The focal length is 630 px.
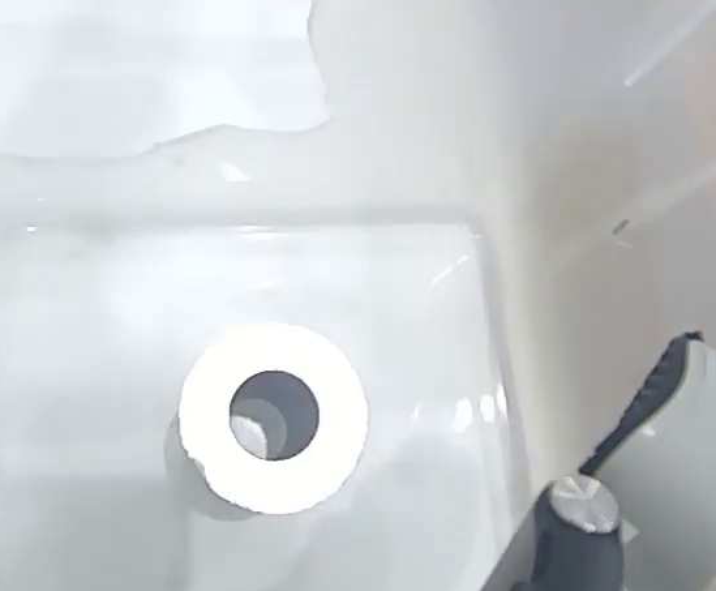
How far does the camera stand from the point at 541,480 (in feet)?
0.587

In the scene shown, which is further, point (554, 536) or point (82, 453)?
point (82, 453)

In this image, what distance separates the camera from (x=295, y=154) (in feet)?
0.520

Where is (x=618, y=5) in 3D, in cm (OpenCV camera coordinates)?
(4.8, -5.4, 12.3)

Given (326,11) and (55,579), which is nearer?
(326,11)

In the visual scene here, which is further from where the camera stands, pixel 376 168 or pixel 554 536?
pixel 376 168

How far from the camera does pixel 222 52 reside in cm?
11.8

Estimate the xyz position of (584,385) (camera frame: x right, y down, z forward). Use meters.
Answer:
(0.056, 0.023, 0.164)

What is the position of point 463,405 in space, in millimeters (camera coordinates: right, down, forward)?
(29, 32, 186)

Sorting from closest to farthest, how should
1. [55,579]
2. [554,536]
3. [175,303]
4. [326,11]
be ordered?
[554,536]
[326,11]
[55,579]
[175,303]

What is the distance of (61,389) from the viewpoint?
16.1cm

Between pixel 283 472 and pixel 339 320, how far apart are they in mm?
73

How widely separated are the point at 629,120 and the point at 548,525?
0.096m

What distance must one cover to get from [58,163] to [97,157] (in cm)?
1.0

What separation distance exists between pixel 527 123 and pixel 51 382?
0.464 ft

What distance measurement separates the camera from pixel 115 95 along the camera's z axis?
125mm

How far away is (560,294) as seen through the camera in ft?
0.573

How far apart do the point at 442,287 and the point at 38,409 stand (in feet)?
0.401

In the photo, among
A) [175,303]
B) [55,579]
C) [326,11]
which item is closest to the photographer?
[326,11]

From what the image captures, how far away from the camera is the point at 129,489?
15.8 centimetres

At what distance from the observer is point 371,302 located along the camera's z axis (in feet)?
0.620

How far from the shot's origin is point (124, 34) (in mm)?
110

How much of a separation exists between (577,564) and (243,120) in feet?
0.359
